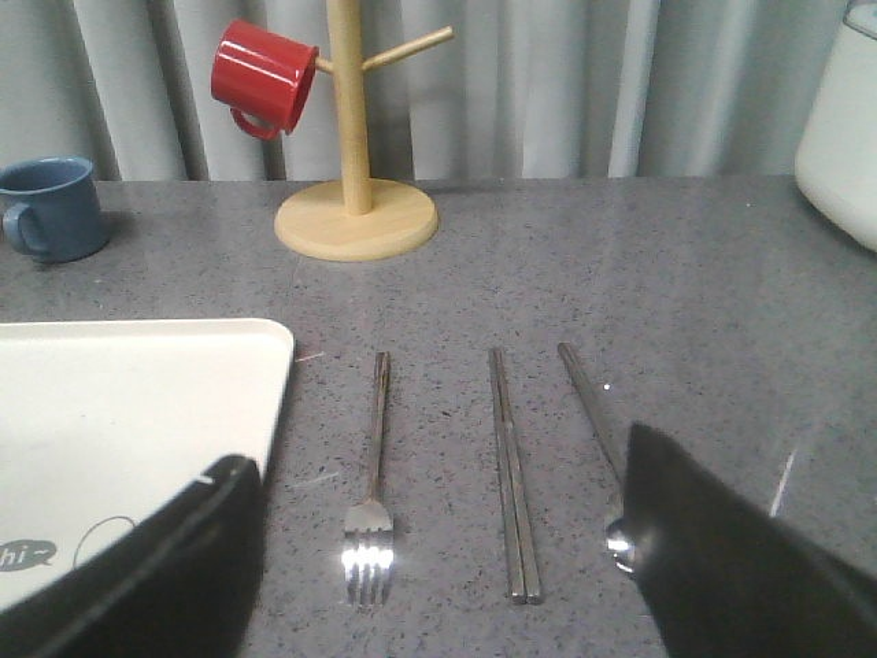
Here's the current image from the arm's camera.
Is the horizontal gap from the white plate near column 117, row 410 to the left edge bigger than half the image width? Answer in JSON.
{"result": "no"}
A person stands in front of the camera, facing it. Which of their hands, left or right, is farther from the white plate near column 117, row 410? Answer in JSON.
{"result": "left"}
